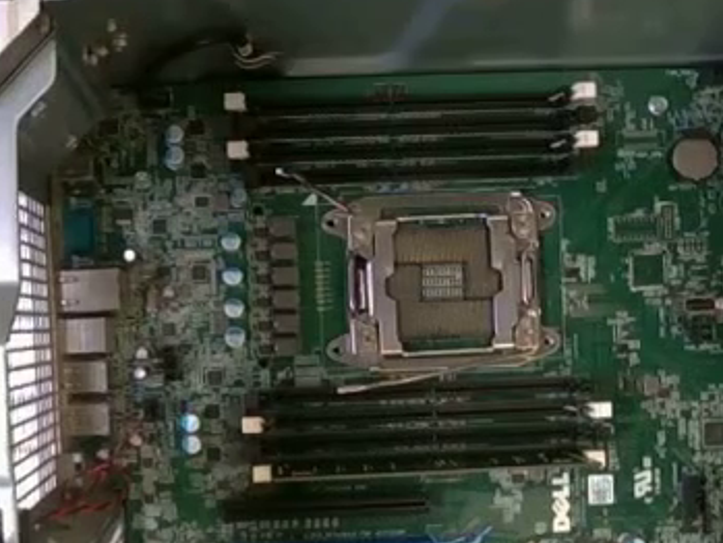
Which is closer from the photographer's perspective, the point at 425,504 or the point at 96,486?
the point at 96,486

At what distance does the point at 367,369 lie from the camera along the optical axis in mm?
359

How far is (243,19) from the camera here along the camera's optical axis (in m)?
0.285

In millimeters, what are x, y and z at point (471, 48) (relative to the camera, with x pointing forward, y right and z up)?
(349, 43, 89)

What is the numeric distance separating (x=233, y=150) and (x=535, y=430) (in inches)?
6.97

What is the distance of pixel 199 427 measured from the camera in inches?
13.60

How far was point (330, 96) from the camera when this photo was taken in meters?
0.364

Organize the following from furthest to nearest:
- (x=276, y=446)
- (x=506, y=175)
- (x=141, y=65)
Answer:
(x=506, y=175), (x=276, y=446), (x=141, y=65)

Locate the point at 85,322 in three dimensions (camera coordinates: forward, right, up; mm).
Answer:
(316, -110, -20)

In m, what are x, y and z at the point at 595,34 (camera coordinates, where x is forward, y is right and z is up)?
(0.345, 0.090, 0.092)

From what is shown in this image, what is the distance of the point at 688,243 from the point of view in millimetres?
386

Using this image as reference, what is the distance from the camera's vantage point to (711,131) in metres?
0.389

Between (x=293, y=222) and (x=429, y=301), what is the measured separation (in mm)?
68

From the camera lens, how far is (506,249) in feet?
1.208

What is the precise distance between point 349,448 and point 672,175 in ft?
0.611

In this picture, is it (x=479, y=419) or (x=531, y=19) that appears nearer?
(x=531, y=19)

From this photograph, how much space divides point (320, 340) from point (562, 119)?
0.140 metres

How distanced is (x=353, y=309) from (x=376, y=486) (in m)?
0.078

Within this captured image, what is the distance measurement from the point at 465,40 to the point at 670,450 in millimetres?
200

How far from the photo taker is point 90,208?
13.61 inches

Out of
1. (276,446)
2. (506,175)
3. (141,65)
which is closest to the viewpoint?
(141,65)

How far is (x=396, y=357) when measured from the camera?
359 millimetres

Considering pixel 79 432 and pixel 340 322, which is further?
pixel 340 322
